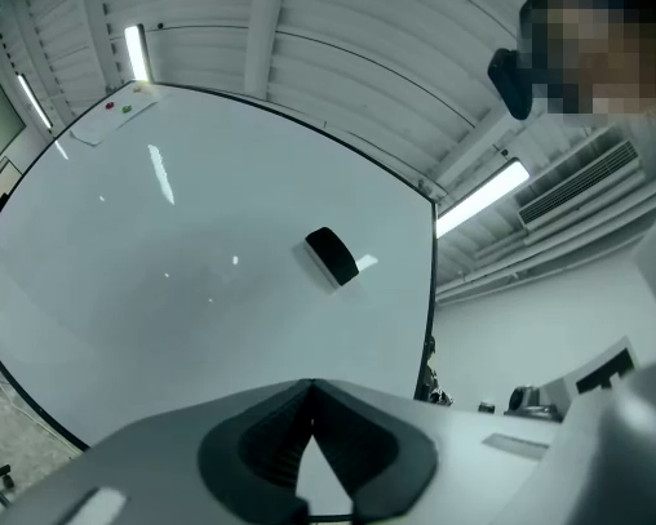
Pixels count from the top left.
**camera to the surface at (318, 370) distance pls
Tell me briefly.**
27.5 cm, roughly.

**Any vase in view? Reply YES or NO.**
NO.

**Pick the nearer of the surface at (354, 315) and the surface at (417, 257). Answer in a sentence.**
The surface at (354, 315) is the nearer one.

